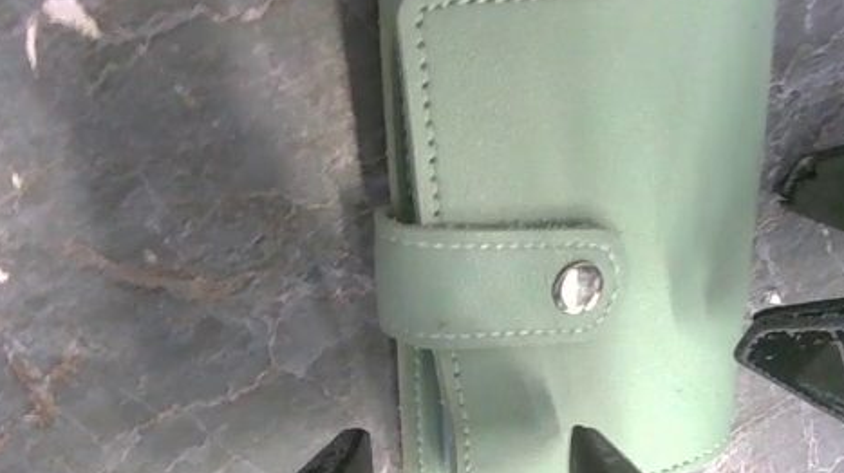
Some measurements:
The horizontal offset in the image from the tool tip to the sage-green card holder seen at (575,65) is 18 mm to the right.
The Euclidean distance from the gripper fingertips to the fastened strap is 32 mm.
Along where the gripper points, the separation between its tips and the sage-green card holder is 37 mm.
